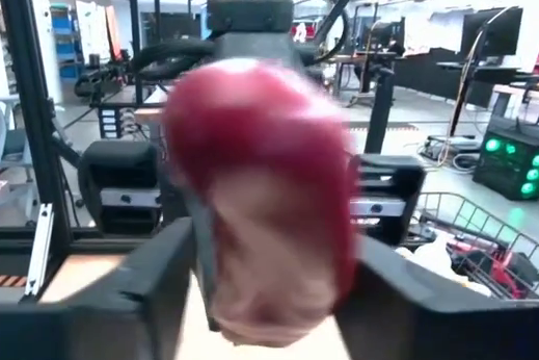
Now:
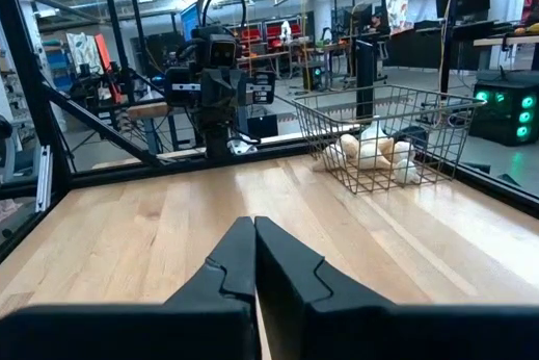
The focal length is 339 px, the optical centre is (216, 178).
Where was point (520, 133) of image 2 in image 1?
[525, 190]
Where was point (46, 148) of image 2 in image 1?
[47, 206]
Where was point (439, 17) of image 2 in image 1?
[461, 51]
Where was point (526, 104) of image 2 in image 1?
[536, 162]
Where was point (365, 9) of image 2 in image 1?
[385, 27]
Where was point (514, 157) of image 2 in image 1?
[515, 213]
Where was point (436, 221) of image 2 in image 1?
out of view
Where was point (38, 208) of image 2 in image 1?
[29, 290]
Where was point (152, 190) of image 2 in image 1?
hidden
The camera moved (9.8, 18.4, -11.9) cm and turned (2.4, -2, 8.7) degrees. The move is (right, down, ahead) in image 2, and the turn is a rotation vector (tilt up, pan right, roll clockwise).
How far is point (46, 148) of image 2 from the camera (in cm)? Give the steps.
In image 1: (47, 206)
Lens distortion: small
Without the rotation = (47, 206) rotated by (-2.4, 2, -8.7) degrees = (68, 244)
Shift in y = 244 - 148 = 96 px
Pixels from centre = 244 - 178 = 66 px
Depth = (focal length * move down - pixels from centre * move ahead) / shift = (339 * 18.4 - 66 * (-11.9)) / 96 = (6237.6 - (-785.4)) / 96 = 7023 / 96 = 73.2 cm
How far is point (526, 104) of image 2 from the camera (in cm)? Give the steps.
In image 1: (536, 162)
Lens distortion: small
Without the rotation = (536, 162) rotated by (-2.4, 2, -8.7) degrees = (552, 125)
Shift in x = 552 - 526 = 26 px
Pixels from centre = 552 - 216 = 336 px
Depth = (focal length * move right - pixels from centre * move ahead) / shift = (339 * 9.8 - 336 * (-11.9)) / 26 = (3322.2 - (-3998.4)) / 26 = 7320.6 / 26 = 281.6 cm
